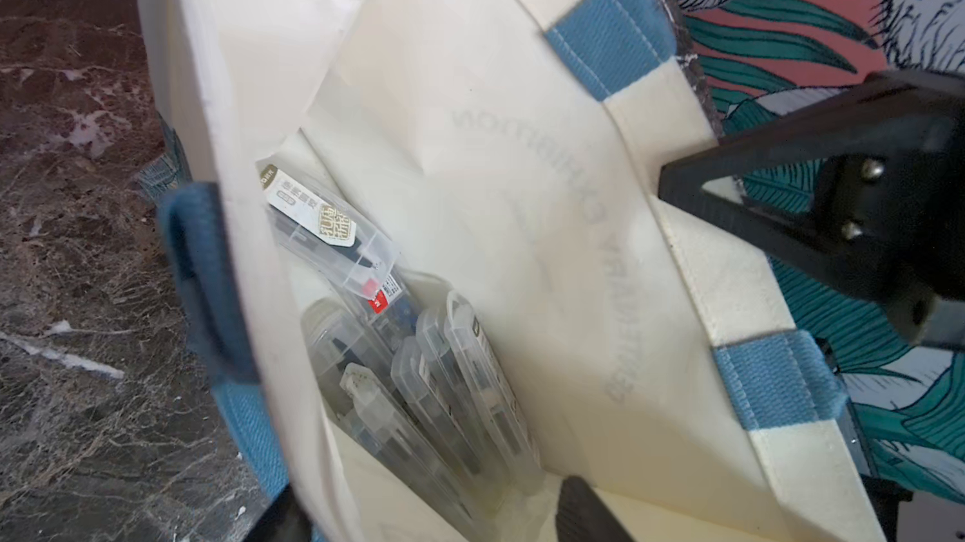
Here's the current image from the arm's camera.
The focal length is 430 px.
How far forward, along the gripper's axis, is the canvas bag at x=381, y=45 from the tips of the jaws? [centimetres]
approximately 15.3 centimetres

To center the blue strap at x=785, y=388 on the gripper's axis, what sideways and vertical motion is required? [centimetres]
right 15.2 centimetres and down 4.4 centimetres

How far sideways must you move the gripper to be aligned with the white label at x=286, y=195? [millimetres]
left 86 millimetres

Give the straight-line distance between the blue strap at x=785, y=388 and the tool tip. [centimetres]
approximately 17.7 centimetres

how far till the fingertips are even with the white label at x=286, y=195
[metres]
approximately 0.179 metres

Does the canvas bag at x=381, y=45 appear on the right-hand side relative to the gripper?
no

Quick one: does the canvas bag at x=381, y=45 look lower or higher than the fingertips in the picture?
higher

